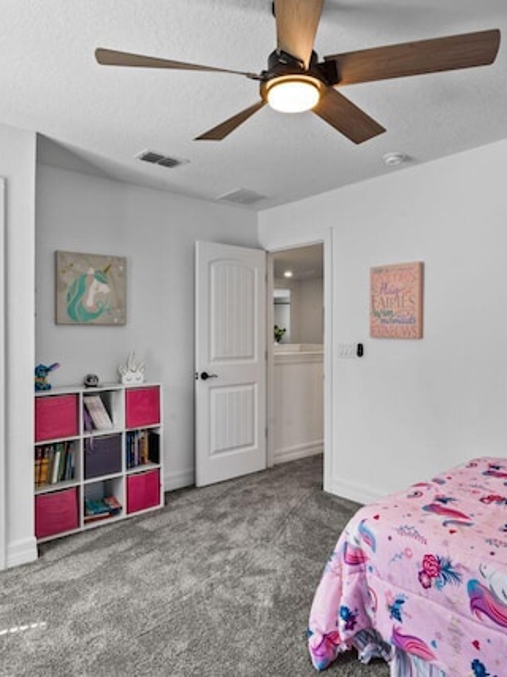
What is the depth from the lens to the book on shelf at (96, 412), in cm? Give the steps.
Edges: (90, 395), (105, 430)
Actual size across the view ≈ 26.9 cm
Size in the image = sqrt((105 - 90)^2 + (430 - 395)^2) = 38 px
Focal length ≈ 460 px
Depth = focal length * actual size / size in the image = 460 * 26.9 / 38 = 325.6 cm
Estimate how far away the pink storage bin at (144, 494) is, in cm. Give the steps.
Edges: (159, 469), (128, 514)
Actual size across the view ≈ 39.8 cm
Size in the image = sqrt((159 - 128)^2 + (514 - 469)^2) = 55 px
Depth = focal length * actual size / size in the image = 460 * 39.8 / 55 = 332.9 cm
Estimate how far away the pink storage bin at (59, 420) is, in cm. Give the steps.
Edges: (57, 394), (57, 439)
Actual size across the view ≈ 28.3 cm
Size in the image = 439 - 394 = 45 px
Depth = focal length * actual size / size in the image = 460 * 28.3 / 45 = 289.3 cm
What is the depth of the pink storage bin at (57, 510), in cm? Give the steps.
Edges: (56, 490), (56, 536)
Actual size across the view ≈ 29.0 cm
Size in the image = 536 - 490 = 46 px
Depth = focal length * actual size / size in the image = 460 * 29.0 / 46 = 290.0 cm
